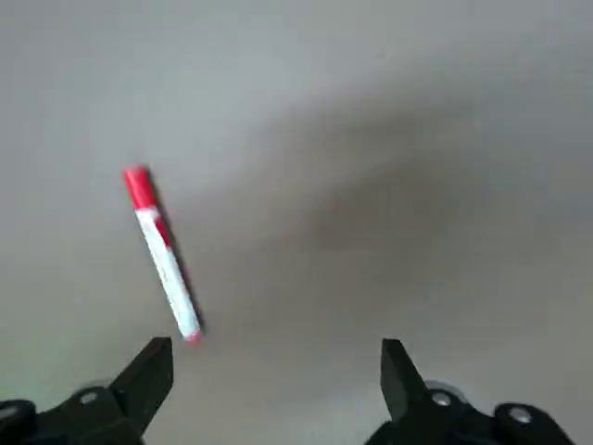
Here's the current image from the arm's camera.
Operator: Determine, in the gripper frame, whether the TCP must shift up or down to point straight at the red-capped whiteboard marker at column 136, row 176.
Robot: Up.
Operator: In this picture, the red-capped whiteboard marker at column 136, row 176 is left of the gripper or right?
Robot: Left.
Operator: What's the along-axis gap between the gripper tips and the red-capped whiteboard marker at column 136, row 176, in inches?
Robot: 4.0 in.
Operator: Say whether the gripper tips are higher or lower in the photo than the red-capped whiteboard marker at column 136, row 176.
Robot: Lower.
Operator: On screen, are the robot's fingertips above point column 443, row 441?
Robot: Yes.
